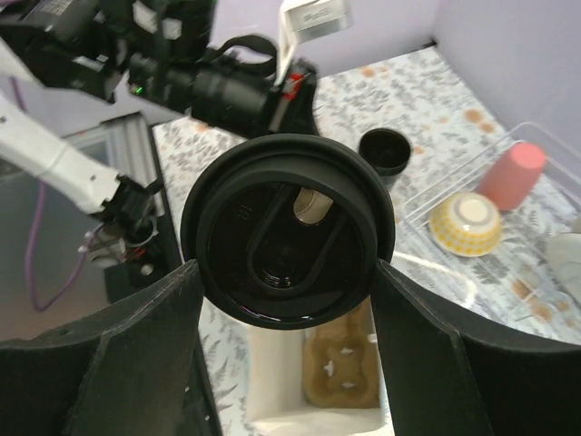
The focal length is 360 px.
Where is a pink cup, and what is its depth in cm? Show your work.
Location: (511, 179)
Edge pixels: (497, 161), (531, 188)
Size in pixels = √((531 - 497)² + (188 - 161)²) = 43 px
Real size ≈ 6.8 cm
Depth = focal length × real size / size in pixels = 360 × 6.8 / 43 = 56.9 cm
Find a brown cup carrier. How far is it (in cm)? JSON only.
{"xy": [339, 358], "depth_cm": 48.9}
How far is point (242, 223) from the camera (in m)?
0.14
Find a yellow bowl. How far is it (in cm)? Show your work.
Location: (465, 224)
Edge pixels: (465, 193), (465, 256)
Size in pixels = 256 - 193 = 63 px
Real size ≈ 10.5 cm
Depth = focal length × real size / size in pixels = 360 × 10.5 / 63 = 60.0 cm
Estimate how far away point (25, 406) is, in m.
0.05
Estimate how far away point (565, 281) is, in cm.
52.4
